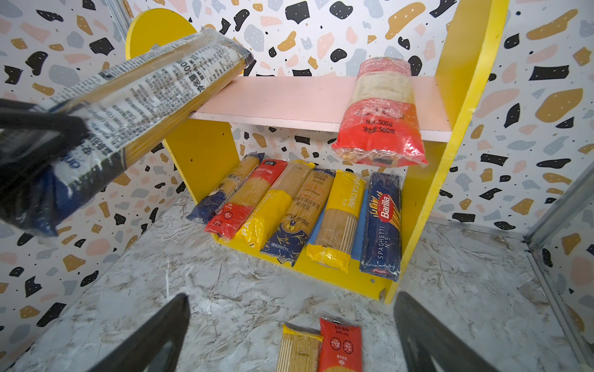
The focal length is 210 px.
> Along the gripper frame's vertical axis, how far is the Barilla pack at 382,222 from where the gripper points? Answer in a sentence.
Go 0.166 metres down.
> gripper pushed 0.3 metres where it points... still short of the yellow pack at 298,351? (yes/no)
no
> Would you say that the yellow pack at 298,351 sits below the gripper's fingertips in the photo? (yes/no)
Yes.
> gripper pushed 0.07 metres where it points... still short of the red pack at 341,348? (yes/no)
yes
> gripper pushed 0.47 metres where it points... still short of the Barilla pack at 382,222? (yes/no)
no
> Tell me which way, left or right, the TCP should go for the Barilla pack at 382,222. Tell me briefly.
From what I can see, right.
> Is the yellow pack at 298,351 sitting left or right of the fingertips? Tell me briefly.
Right, that's it.
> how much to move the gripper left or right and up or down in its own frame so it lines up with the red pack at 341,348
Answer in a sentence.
Go 0.098 metres to the right and 0.363 metres down.
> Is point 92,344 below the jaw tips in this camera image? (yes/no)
Yes.
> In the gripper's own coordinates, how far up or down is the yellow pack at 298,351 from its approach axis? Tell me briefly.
Roughly 0.372 metres down.
